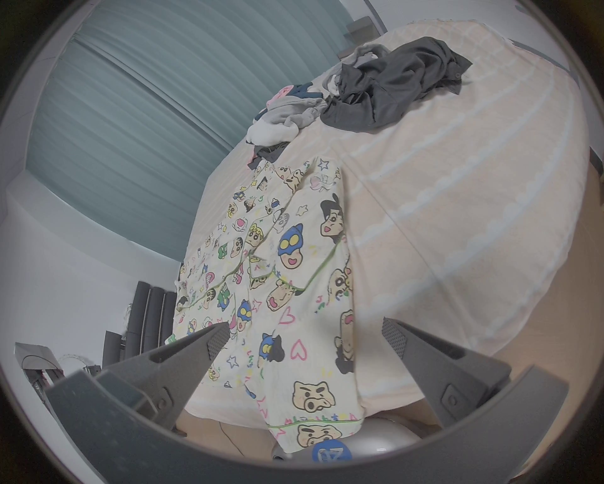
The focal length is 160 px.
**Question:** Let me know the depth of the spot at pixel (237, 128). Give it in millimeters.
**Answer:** roughly 1194 mm

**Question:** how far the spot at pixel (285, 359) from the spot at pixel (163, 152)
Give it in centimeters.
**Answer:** roughly 180.2 cm

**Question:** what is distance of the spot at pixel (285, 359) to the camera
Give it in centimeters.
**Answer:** roughly 15.9 cm

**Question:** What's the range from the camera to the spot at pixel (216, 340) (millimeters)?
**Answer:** roughly 73 mm

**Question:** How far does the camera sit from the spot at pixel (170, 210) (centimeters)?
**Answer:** roughly 147.3 cm

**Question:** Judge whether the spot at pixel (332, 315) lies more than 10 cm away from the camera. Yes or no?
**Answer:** yes

